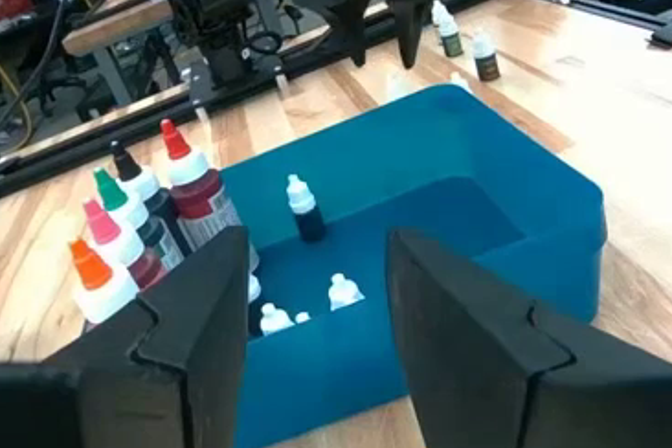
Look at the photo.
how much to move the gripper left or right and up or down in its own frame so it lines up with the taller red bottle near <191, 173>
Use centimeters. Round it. Go 6cm to the left and 8cm down.
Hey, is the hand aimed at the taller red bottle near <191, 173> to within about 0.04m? No
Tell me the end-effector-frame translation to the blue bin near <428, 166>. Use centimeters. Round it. You'd move 10cm to the right, 10cm down and 30cm forward.
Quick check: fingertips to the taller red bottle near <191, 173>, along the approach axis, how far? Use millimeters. 230mm or so.
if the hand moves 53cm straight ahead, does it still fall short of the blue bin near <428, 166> No
